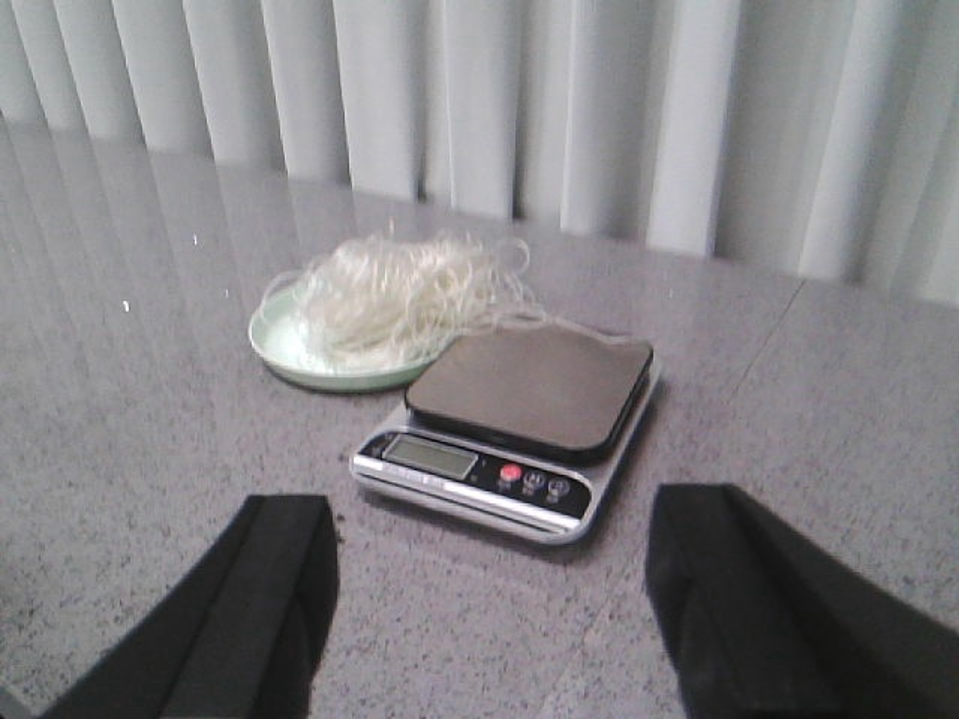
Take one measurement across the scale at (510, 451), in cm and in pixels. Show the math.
Physical size ~ 14.2 cm
Edges: (411, 386), (627, 455)
Size in pixels = sqrt((627 - 411)**2 + (455 - 386)**2) = 227 px
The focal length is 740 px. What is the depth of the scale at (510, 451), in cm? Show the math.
Distance from the camera = focal length * physical size / size in pixels = 740 * 14.2 / 227 = 46.3 cm
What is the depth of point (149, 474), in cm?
46.8
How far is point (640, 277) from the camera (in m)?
0.70
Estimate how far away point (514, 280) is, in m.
0.67
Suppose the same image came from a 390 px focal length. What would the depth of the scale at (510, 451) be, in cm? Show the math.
Distance from the camera = focal length * physical size / size in pixels = 390 * 14.2 / 227 = 24.4 cm
